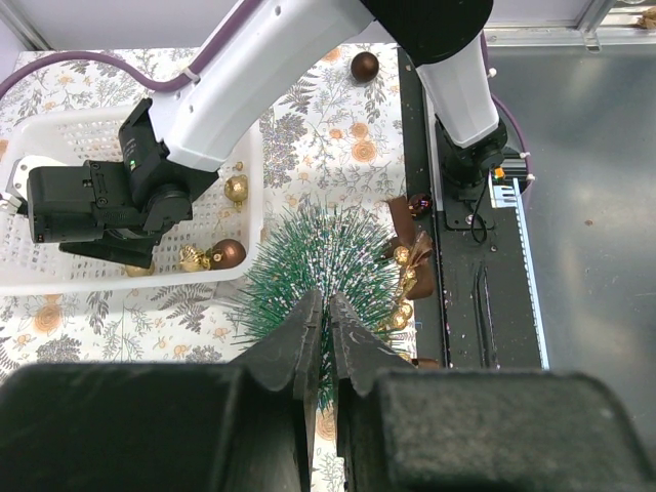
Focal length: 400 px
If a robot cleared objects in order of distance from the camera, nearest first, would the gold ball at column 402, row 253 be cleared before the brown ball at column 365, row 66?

yes

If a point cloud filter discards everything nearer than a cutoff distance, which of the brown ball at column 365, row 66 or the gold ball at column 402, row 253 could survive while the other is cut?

the brown ball

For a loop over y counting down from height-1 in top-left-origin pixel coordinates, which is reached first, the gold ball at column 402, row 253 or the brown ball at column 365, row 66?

the gold ball

